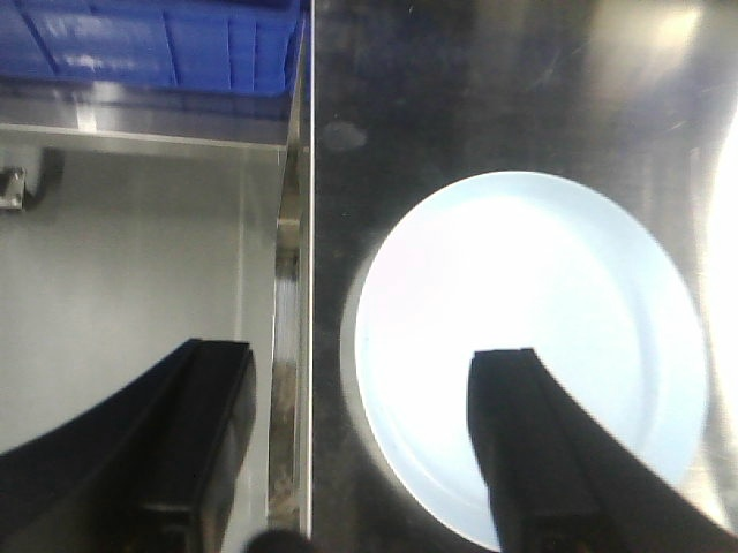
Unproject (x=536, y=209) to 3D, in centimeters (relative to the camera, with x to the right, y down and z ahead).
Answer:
(9.6, -2.2, 30.4)

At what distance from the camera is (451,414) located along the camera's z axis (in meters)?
0.267

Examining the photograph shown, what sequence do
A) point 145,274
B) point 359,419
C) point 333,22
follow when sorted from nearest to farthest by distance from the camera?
point 359,419 → point 333,22 → point 145,274

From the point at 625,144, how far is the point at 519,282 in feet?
0.369

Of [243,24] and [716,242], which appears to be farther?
[243,24]

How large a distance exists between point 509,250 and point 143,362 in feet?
2.450

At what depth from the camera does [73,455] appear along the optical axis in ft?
0.246

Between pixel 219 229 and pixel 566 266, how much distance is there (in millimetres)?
876

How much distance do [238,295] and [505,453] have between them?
1015 mm

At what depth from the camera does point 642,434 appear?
28.3 centimetres

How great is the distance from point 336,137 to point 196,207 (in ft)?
2.731

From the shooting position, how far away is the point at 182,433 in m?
0.090

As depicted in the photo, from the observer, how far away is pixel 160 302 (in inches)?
39.42

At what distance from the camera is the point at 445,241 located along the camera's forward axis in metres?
0.291

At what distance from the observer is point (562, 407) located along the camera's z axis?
9.6 cm

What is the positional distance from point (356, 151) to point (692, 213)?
0.640ft

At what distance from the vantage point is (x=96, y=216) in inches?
38.96

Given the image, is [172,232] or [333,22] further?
[172,232]

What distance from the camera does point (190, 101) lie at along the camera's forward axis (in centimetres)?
71.9

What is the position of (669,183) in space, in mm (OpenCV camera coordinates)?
(179, -39, 329)

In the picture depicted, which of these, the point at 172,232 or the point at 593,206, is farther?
the point at 172,232

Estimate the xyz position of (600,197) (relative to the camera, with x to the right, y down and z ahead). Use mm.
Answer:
(125, -28, 294)

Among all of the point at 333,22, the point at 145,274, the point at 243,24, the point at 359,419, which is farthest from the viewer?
the point at 145,274
